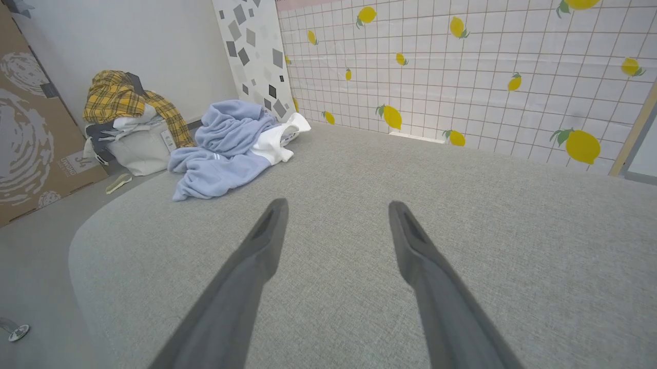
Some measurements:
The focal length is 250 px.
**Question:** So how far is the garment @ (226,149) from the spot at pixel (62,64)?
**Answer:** 162.4 centimeters

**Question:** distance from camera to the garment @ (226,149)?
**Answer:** 39.8 centimeters

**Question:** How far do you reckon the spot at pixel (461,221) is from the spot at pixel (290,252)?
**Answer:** 17.4 centimeters

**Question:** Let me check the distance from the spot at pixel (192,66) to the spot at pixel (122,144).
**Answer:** 77.7 centimeters

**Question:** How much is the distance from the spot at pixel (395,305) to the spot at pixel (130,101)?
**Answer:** 142.8 centimeters

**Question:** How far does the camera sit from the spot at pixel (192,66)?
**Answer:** 170.6 centimeters

